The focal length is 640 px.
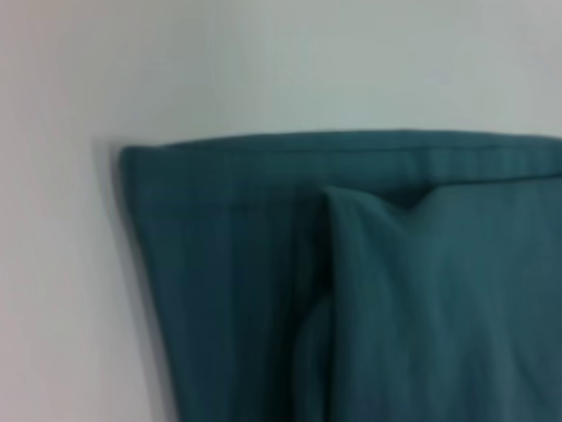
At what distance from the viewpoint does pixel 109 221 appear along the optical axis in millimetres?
201

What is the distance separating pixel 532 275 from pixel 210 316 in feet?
0.751

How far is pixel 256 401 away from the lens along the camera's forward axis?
8.85 inches

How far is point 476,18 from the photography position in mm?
421

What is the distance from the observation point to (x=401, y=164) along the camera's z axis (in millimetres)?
317

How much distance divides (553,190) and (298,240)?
23.5 cm

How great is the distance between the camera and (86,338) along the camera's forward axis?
0.617 ft

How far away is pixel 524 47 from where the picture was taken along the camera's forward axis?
0.470 metres

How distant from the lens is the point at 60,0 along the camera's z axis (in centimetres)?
20.4

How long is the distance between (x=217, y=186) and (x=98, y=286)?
60mm

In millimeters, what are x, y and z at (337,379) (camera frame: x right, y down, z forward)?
(20, 59, 223)

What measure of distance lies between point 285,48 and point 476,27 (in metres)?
0.194

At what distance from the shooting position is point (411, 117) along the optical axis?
1.113 ft

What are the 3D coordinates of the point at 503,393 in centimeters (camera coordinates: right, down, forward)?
(9.7, 7.9, 28.4)

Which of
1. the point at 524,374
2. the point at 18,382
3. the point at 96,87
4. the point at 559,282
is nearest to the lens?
the point at 18,382

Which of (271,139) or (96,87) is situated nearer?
(96,87)

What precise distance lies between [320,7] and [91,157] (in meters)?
0.150

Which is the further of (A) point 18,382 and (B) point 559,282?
(B) point 559,282

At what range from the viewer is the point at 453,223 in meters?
0.307

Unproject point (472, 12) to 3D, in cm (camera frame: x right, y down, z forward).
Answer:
(12.4, -12.9, 41.9)

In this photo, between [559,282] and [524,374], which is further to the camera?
[559,282]

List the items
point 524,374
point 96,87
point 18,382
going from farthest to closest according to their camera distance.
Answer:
point 524,374 → point 96,87 → point 18,382

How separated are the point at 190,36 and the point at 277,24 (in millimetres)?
52
